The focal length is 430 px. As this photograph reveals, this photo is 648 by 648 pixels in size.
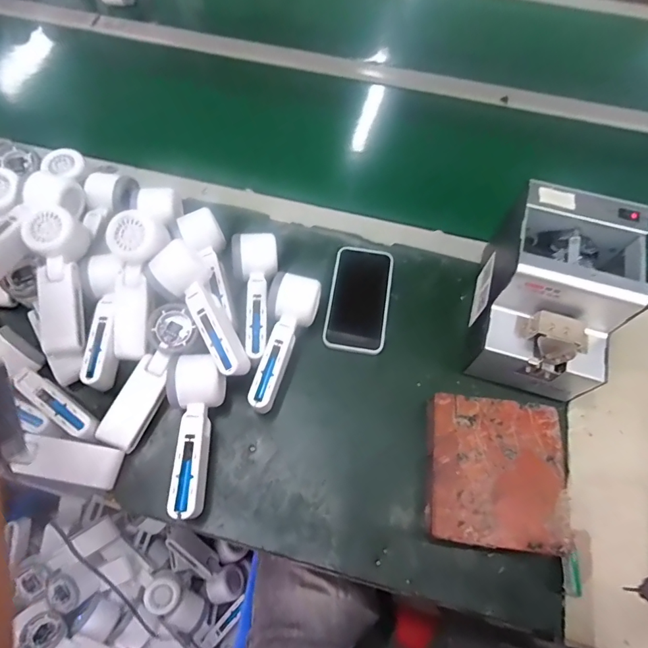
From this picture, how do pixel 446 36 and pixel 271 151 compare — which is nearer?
pixel 271 151

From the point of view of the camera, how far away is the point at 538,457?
0.435m

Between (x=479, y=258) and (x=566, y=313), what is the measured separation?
0.534 ft

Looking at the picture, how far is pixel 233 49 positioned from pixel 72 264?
565mm

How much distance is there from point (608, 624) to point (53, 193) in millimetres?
742

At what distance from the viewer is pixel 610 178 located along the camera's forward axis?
83.5cm

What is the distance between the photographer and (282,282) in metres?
0.509

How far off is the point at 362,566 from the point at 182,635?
473 millimetres

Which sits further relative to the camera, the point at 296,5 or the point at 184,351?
the point at 296,5

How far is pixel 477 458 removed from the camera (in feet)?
1.415

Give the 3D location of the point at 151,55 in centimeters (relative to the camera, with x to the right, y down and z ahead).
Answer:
(-31.9, -49.4, 80.4)

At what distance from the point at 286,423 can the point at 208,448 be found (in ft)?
0.287

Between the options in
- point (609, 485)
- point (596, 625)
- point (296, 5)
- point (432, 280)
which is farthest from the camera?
point (296, 5)

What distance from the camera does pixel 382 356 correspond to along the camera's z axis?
51.4cm

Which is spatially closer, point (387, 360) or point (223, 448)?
point (223, 448)

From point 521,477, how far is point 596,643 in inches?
6.22

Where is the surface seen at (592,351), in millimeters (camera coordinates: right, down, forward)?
(271, 29, 439)

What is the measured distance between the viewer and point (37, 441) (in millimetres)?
429

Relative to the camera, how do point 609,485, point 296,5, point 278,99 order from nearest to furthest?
point 609,485 → point 278,99 → point 296,5

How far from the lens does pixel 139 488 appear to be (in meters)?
0.444

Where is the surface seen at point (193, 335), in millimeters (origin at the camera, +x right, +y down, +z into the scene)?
(-144, 13, 473)

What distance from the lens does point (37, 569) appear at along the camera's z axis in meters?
0.667

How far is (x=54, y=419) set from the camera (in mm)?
436
